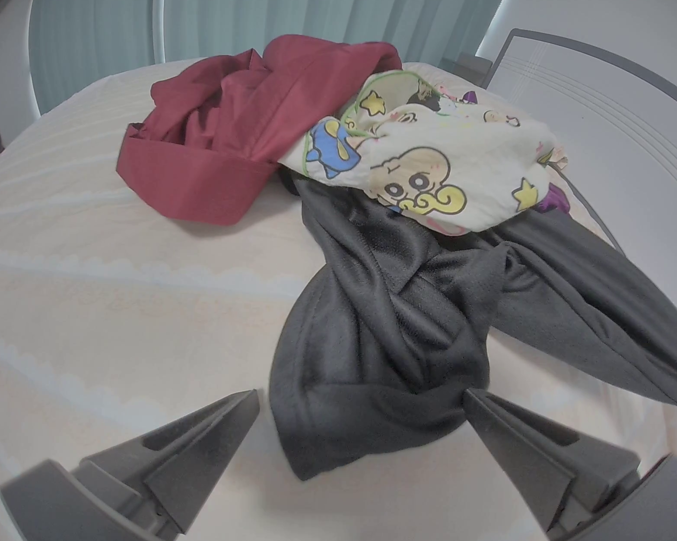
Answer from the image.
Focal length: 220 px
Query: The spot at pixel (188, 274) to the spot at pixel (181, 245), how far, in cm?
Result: 2.5
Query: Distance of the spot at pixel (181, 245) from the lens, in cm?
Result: 13.2
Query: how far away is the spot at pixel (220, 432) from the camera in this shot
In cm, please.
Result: 6.2
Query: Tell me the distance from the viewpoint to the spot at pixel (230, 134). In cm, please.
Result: 11.9
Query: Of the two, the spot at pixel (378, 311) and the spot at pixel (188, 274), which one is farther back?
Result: spot at pixel (188, 274)
